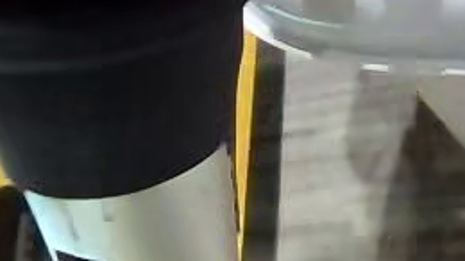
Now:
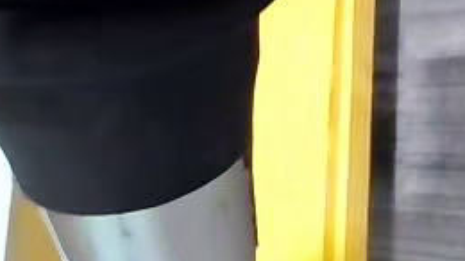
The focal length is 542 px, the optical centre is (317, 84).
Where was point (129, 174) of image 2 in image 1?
on the gripper
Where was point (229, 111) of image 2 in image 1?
on the gripper
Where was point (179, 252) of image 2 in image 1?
on the gripper
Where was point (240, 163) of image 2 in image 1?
on the gripper
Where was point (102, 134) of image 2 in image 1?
on the gripper
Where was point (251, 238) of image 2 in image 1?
on the gripper
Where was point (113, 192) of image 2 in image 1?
on the gripper
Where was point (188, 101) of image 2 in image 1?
on the gripper
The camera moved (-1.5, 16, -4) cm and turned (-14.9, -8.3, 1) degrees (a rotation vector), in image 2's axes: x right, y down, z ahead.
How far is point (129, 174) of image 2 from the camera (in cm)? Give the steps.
In image 1: it moves with the camera, so can't triangulate
Depth by eye ~ 6.5 cm
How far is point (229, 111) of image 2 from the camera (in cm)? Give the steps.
In image 1: it moves with the camera, so can't triangulate
Depth by eye ~ 6.9 cm
